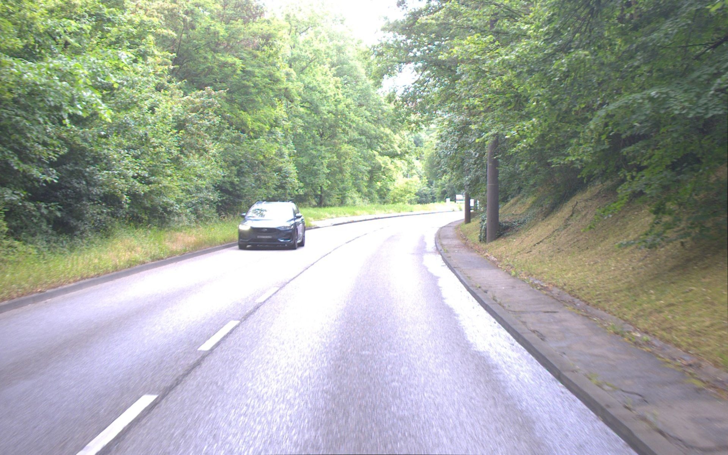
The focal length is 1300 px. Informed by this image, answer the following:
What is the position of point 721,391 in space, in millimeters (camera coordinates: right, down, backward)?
(2680, 1248, -9668)

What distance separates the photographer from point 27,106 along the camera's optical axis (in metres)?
24.1

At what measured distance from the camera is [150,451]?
784 centimetres

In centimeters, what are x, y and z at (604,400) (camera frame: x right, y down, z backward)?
(179, 130, -956)

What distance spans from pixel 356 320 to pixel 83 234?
1401 centimetres

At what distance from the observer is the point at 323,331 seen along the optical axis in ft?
49.3

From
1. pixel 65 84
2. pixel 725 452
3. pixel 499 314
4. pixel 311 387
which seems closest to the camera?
pixel 725 452

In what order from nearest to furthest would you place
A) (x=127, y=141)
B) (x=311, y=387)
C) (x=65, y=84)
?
1. (x=311, y=387)
2. (x=65, y=84)
3. (x=127, y=141)

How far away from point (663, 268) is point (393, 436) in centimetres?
1106

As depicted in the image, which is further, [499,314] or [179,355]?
[499,314]

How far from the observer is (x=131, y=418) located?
9.04 m

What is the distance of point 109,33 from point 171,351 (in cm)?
1649

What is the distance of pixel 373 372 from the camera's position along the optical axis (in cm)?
1166

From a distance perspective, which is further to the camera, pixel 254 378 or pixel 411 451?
pixel 254 378

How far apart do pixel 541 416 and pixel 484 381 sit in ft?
6.02

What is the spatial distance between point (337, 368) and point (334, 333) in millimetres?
3097

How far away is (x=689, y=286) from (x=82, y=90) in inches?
522

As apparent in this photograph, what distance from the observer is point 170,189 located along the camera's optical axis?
3496 cm

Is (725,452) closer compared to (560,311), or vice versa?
(725,452)

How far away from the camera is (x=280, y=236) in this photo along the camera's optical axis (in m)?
40.5

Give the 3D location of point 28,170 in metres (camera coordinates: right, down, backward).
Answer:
(-6.66, -1.05, -25.95)

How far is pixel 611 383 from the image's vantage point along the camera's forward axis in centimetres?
1032

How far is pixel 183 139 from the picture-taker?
3426cm
